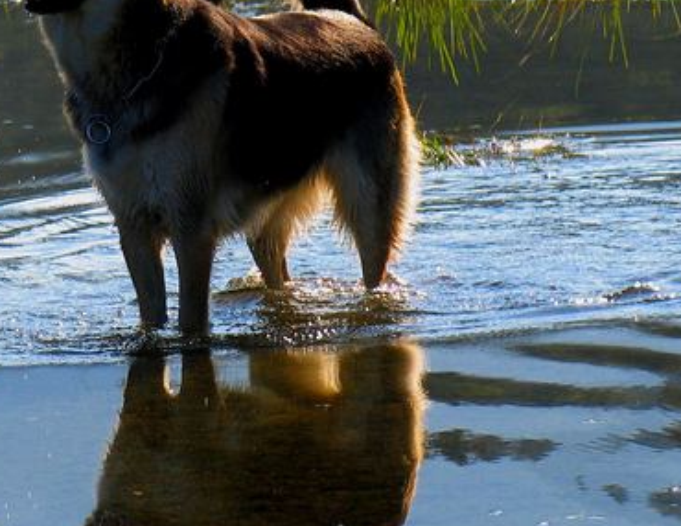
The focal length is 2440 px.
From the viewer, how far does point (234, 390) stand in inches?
266

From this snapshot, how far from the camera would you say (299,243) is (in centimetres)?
925

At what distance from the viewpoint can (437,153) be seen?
32.9 ft

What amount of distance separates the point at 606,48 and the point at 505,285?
467cm

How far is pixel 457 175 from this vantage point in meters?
9.81

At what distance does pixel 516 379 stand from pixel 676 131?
3869mm

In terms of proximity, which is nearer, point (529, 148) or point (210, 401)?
point (210, 401)

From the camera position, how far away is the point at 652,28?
12957 millimetres

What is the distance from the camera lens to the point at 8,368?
276 inches

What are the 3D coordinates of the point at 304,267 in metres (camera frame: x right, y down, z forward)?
(-0.13, 0.02, 8.81)

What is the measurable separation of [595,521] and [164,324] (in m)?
2.40

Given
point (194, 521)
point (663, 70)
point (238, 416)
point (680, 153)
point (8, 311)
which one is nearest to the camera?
point (194, 521)

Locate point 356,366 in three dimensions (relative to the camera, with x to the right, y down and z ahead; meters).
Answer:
(0.04, 0.30, 6.99)

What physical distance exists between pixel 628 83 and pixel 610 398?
5234mm

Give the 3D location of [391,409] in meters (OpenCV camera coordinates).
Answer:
(0.13, 0.39, 6.46)

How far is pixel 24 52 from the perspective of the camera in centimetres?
1269

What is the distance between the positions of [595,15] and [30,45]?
3.08 m

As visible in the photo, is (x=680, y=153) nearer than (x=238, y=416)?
No

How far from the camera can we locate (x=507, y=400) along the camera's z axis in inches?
256

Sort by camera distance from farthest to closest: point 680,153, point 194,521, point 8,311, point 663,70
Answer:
point 663,70, point 680,153, point 8,311, point 194,521

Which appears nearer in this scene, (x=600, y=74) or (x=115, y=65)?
(x=115, y=65)

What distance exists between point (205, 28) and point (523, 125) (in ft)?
12.2

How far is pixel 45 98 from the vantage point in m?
11.5
